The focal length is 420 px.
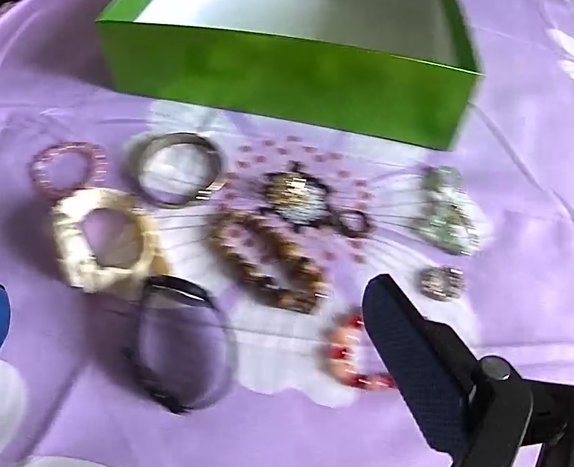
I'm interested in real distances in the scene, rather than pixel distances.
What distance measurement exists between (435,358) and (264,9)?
1.335 ft

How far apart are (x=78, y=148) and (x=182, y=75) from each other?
98 millimetres

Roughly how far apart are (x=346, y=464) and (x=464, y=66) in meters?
0.27

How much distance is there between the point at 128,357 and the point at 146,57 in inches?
8.36

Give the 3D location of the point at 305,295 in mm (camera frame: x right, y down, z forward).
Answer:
(11, 34, 235)

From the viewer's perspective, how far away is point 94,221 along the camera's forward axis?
0.839 feet

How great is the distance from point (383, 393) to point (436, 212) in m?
0.13

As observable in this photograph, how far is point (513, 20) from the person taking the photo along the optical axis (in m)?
0.43

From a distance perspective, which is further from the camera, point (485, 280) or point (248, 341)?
point (485, 280)

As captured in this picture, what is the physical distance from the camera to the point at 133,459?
0.600 feet

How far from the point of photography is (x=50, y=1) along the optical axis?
40.7 centimetres

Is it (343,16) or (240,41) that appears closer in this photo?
(240,41)

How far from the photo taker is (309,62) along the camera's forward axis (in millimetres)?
260

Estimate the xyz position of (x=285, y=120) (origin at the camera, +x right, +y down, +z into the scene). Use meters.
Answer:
(0.000, -0.085, 0.312)

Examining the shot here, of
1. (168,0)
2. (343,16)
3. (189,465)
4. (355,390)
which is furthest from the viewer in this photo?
(343,16)

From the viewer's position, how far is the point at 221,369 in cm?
21.6

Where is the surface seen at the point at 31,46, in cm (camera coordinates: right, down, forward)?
(-26.7, -19.5, 35.4)

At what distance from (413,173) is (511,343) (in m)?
0.14

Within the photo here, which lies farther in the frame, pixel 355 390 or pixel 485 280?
pixel 485 280

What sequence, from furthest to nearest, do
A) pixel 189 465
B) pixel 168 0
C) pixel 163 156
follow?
pixel 168 0, pixel 163 156, pixel 189 465

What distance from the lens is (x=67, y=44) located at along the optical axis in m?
0.35

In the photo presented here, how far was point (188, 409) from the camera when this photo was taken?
20.1cm

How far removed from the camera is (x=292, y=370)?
219 millimetres
